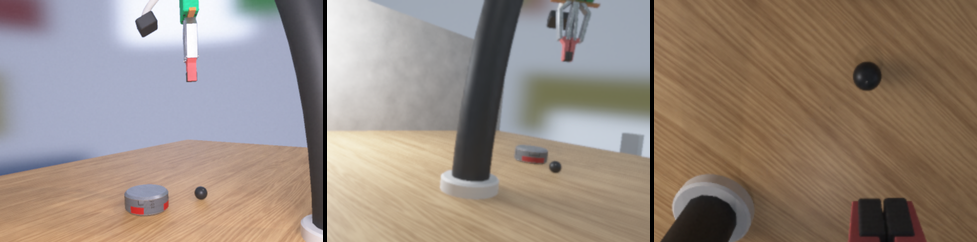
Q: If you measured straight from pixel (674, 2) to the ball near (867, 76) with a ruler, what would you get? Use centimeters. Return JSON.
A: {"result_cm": 18.6}
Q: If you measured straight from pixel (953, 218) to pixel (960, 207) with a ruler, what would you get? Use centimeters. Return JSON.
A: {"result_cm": 1.7}
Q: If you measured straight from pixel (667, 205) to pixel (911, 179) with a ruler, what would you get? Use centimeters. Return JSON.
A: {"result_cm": 29.2}
